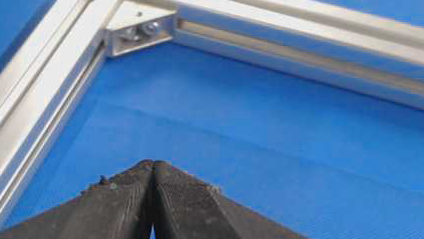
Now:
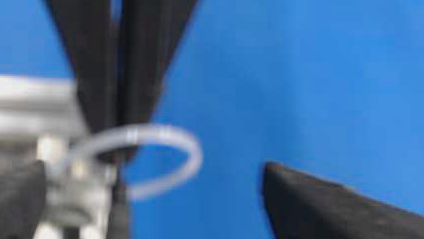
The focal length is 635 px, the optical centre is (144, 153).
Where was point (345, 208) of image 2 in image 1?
on the gripper
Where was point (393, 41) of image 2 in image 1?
out of view
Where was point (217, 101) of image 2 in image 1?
out of view
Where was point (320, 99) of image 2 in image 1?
out of view
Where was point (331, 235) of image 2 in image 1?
on the gripper
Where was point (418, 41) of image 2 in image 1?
out of view
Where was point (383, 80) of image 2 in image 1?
out of view
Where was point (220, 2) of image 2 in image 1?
out of view
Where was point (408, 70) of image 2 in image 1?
out of view
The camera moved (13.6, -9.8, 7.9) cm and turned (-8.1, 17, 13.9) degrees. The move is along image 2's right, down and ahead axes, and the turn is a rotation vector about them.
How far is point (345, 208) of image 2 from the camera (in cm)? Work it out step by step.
Same point in image 1: it moves with the camera, so can't triangulate
Depth by eye: about 11.1 cm
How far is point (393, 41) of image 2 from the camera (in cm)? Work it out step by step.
Same point in image 1: out of view, so can't triangulate
Depth by eye: about 34.6 cm
